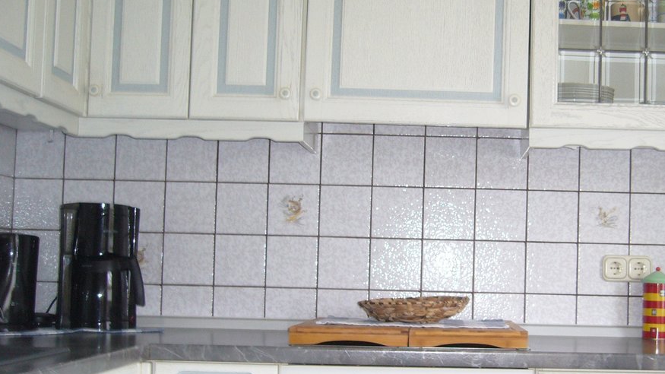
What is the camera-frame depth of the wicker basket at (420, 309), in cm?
247.0
